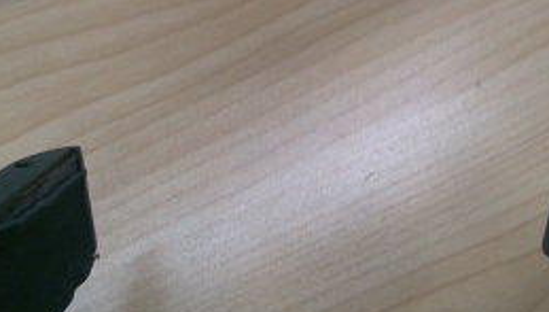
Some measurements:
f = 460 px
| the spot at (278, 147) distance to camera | 13.0 centimeters |
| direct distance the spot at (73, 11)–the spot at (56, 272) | 10.1 centimeters |
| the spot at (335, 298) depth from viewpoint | 11.2 centimeters |
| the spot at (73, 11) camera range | 14.9 centimeters |
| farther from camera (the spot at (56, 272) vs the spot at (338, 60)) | the spot at (338, 60) |
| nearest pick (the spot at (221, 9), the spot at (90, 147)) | the spot at (90, 147) |
